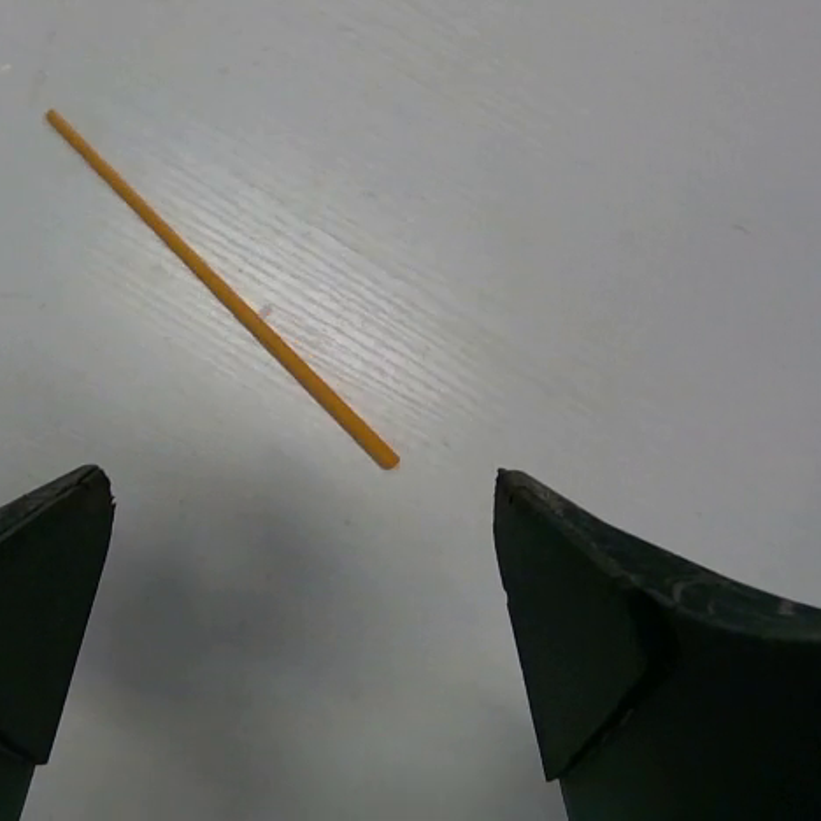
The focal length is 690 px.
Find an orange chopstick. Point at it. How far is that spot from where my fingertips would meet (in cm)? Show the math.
Where the fingertips would meet: pixel (298, 484), depth ~ 14.9 cm
Orange chopstick: pixel (221, 295), depth ~ 26.7 cm
Ahead = object depth - fingertip depth = 26.7 - 14.9 = 11.8 cm
Right of the fingertips ~ -3.4 cm
Down from the fingertips ~ -6.0 cm
Distance = sqrt(ahead**2 + right**2 + down**2) = sqrt(11.8**2 + (-3.4)**2 + (-6.0)**2) = 13.7 cm
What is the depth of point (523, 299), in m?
0.283
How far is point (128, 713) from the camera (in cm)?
26.5
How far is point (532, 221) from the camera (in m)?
0.283
